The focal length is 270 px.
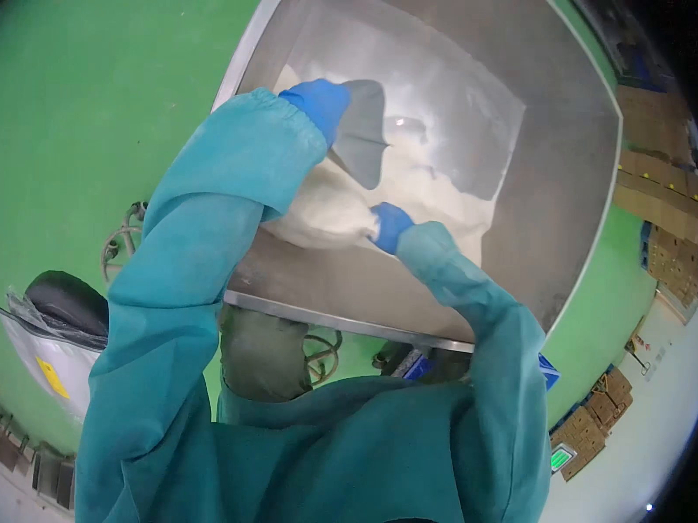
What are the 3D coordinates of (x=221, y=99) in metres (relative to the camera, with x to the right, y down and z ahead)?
(-0.110, -0.152, 0.193)

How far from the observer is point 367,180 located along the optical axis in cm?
35.5

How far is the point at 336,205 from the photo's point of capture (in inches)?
16.17

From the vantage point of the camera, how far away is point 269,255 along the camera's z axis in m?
0.413

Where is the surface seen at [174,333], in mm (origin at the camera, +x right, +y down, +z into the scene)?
(-144, 60, 184)

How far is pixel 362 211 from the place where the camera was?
44.5cm

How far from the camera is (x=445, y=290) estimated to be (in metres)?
0.403

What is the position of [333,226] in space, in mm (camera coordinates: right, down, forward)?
(-23, -52, 394)

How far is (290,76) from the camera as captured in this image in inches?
19.79

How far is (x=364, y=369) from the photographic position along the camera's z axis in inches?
40.85

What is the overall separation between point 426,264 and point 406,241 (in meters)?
0.047

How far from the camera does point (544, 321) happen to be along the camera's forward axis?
51.7 centimetres

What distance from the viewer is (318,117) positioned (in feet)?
0.762
